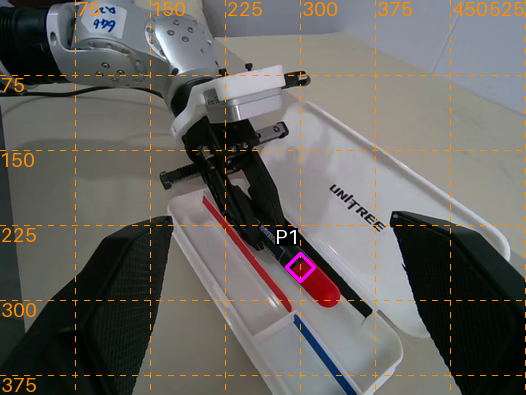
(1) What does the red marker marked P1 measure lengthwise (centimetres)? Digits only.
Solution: 8.2
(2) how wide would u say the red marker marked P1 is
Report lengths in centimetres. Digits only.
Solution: 1.9
